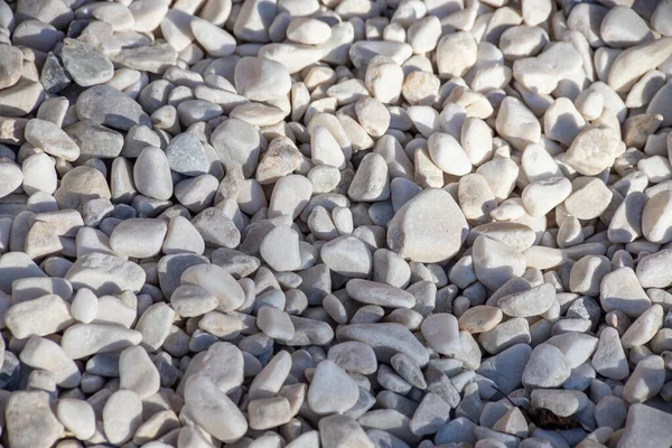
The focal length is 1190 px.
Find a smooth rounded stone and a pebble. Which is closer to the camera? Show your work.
Smooth rounded stone: pixel (385, 341), depth ≈ 61.7 cm
Pebble: pixel (431, 225), depth ≈ 68.0 cm
Depths: 61.7 < 68.0
Answer: smooth rounded stone
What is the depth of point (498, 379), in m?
0.632
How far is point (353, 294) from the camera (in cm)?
64.7
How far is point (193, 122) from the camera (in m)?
0.730
